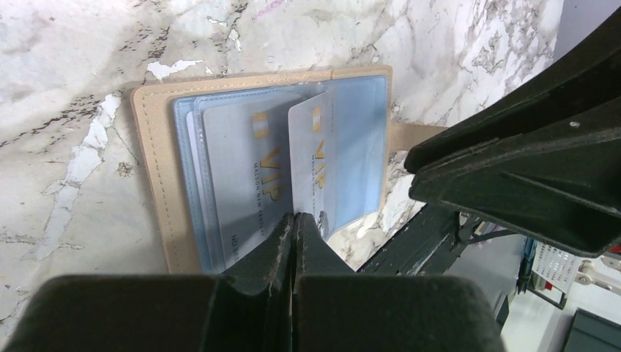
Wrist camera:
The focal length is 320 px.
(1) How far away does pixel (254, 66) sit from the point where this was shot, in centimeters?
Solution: 14.3
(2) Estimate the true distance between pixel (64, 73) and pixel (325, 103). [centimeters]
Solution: 10.7
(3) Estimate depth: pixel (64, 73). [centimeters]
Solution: 9.8
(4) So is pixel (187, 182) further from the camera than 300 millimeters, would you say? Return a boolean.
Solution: false
